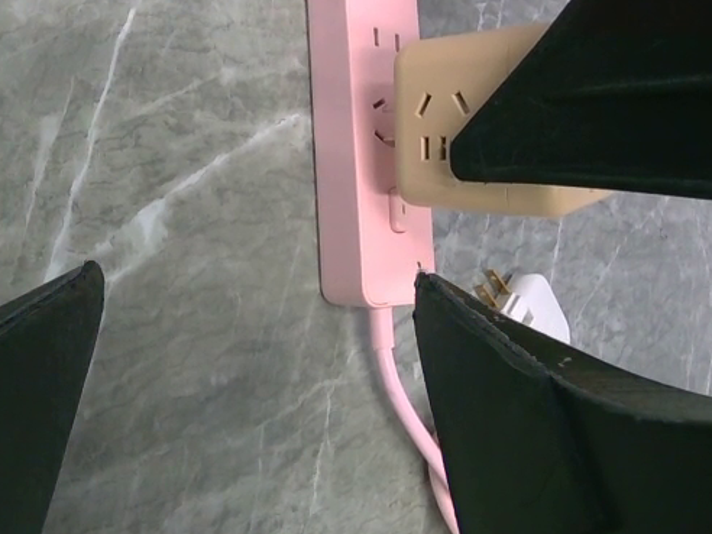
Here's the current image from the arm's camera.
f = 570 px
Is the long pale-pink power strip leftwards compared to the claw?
No
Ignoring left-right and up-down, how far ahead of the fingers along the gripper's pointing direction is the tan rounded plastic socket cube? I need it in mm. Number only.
66
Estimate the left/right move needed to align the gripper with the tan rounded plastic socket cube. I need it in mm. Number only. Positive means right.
59
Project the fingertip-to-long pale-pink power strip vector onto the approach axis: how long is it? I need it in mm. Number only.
52
